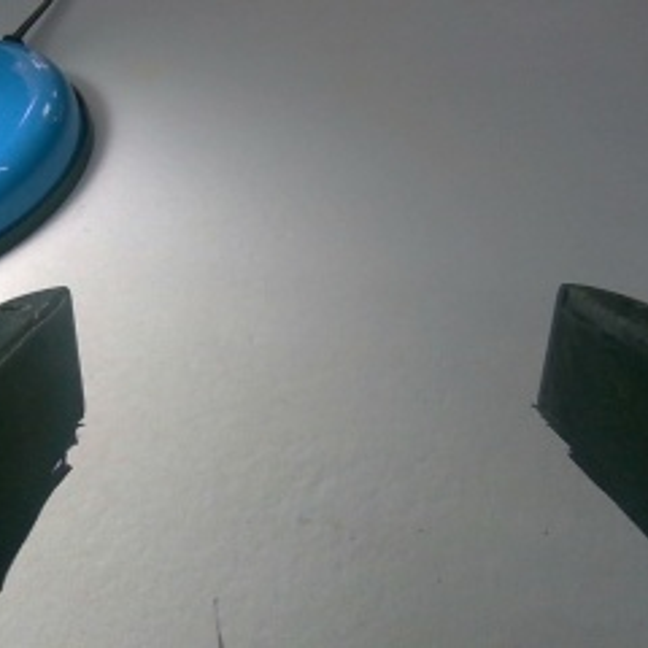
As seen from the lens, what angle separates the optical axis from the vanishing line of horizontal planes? About 53°
